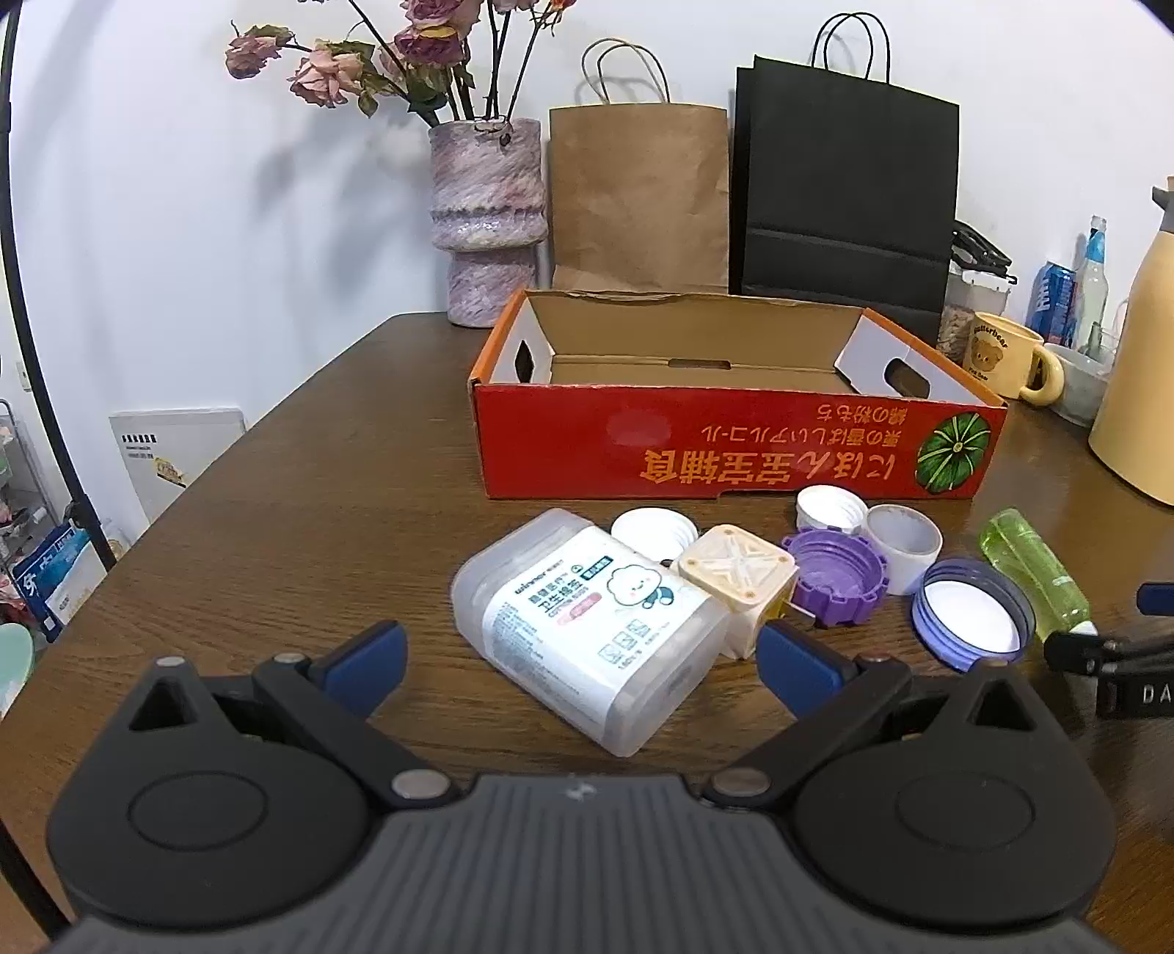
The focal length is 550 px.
Is the black bag seen at (845,166) on the right-hand or left-hand side of the brown paper bag seen at (637,173) in this picture? Right
From the camera's view, to reach the black bag seen at (845,166), which way must the white container seen at (613,647) travel horizontally? Right
Can you confirm whether the white container seen at (613,647) is narrower than 1 inch? No
compared to the brown paper bag seen at (637,173), is the red cardboard box seen at (596,395) closer to or farther from the camera? Closer
camera-relative depth of the brown paper bag seen at (637,173) versus the white container seen at (613,647): farther or closer? Farther
For the black bag seen at (845,166) to end up at the red cardboard box seen at (596,395), does it shift right or left? Left
